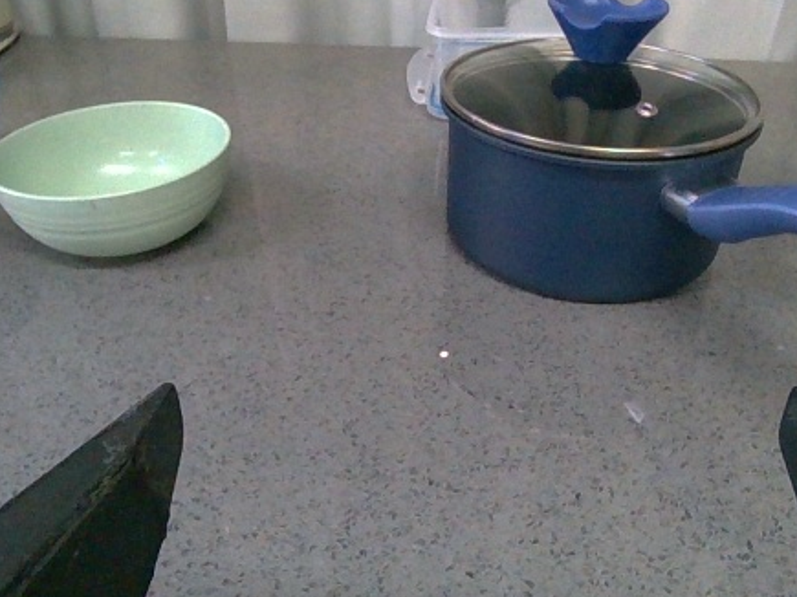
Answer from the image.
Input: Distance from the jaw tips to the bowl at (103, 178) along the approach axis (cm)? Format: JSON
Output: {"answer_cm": 34.2}
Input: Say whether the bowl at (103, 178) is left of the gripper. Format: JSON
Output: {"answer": true}
